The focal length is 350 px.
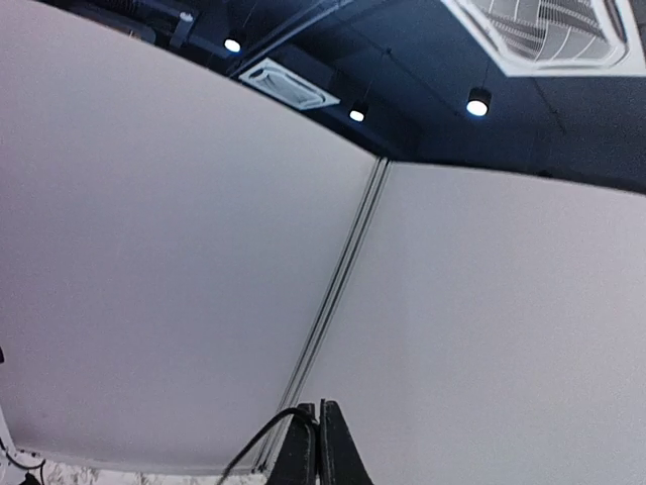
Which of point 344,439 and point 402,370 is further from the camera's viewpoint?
point 402,370

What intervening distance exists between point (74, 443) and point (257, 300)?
1.984 feet

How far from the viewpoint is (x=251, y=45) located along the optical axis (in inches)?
129.48

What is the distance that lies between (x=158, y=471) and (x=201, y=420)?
18.6cm

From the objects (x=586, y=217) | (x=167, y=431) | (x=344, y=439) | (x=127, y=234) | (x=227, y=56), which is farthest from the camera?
(x=227, y=56)

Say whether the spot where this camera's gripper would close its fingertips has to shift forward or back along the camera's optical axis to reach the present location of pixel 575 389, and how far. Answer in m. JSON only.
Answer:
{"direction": "forward", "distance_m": 0.292}

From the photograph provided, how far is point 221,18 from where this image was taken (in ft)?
10.23

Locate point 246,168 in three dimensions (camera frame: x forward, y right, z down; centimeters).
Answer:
(72.7, -14.6, -15.3)

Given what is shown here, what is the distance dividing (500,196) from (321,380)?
61.3 centimetres

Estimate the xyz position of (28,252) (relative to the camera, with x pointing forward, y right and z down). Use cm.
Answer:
(51.6, -55.5, 2.4)

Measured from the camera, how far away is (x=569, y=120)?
3.02 metres

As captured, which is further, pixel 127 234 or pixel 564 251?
pixel 127 234

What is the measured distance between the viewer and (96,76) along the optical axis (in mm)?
520

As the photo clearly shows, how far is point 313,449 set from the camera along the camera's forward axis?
7.2 centimetres

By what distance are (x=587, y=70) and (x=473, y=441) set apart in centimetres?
199.5

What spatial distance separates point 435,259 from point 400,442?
38.3 cm

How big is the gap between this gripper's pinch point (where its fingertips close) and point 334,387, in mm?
775

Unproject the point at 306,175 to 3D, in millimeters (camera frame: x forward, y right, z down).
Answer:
(807, -20, -151)

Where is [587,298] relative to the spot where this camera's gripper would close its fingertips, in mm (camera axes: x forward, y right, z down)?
(322, 420, 39)

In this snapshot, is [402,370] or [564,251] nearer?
[564,251]

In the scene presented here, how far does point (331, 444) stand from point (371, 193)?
850 mm

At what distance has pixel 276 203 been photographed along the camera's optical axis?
781 mm

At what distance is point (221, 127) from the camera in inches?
26.75

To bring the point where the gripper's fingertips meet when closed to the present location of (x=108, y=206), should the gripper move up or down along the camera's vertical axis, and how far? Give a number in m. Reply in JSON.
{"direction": "up", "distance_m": 0.116}

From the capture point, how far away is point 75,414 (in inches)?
23.93

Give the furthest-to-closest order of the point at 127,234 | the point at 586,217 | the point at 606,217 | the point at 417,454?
the point at 127,234, the point at 417,454, the point at 586,217, the point at 606,217

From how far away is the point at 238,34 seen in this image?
2.81 m
